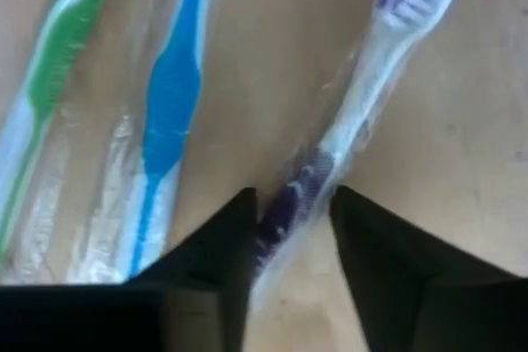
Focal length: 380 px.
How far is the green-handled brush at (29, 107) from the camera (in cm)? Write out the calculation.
Actual span ≈ 1.1 cm
Edges: (14, 101), (52, 116)
Apparent span = sqrt((52 - 14)^2 + (116 - 101)^2) = 41 px
Depth = focal length * actual span / apparent span = 380 * 1.1 / 41 = 10.2 cm
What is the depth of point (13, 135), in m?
0.105
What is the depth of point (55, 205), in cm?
11.2
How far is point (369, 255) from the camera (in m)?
0.081
